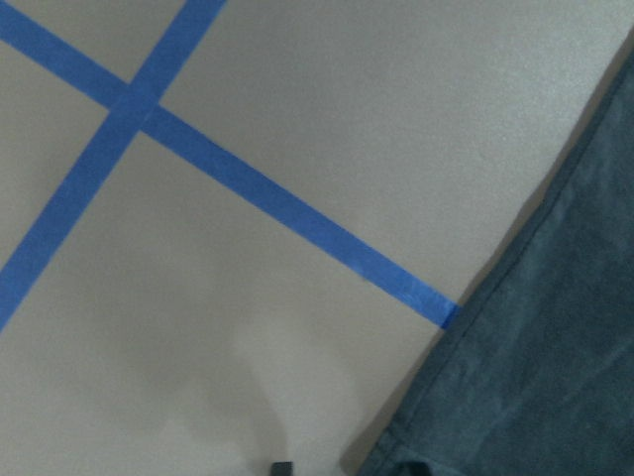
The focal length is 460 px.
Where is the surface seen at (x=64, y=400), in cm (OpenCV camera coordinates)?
(-8.4, 5.3, 15.3)

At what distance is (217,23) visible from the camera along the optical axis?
151 millimetres

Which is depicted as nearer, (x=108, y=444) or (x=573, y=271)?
(x=108, y=444)

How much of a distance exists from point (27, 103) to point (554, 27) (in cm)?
18.3

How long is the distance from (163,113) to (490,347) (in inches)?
5.73

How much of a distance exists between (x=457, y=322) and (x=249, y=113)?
0.351ft

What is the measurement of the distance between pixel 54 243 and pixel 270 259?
0.070 meters

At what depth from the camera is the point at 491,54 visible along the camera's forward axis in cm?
16.5

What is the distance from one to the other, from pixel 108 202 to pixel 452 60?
12.8 cm

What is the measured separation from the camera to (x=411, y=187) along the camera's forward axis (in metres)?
0.164

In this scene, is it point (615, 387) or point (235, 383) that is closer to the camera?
point (235, 383)

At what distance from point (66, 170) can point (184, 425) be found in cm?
9.4

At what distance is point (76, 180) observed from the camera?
0.149m

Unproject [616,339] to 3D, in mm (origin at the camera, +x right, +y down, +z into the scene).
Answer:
(122, 40, 186)

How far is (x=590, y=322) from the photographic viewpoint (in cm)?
18.4

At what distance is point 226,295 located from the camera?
159mm

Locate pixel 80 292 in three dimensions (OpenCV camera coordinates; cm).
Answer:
(-7.8, 1.7, 15.2)

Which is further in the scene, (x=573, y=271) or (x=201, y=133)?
(x=573, y=271)

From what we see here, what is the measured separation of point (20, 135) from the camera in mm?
145

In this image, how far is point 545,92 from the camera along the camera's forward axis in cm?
16.9

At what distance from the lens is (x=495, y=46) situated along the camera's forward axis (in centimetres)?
16.5
